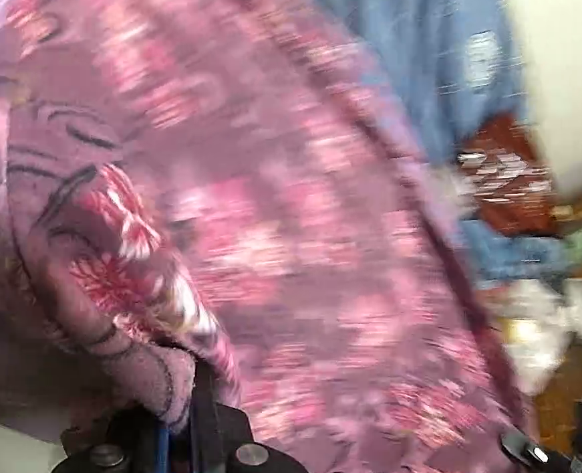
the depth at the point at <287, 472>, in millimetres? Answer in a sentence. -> The depth is 70 mm.
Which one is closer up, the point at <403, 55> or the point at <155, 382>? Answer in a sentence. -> I'd say the point at <155, 382>.
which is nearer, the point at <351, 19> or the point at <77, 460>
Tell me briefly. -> The point at <77, 460>.
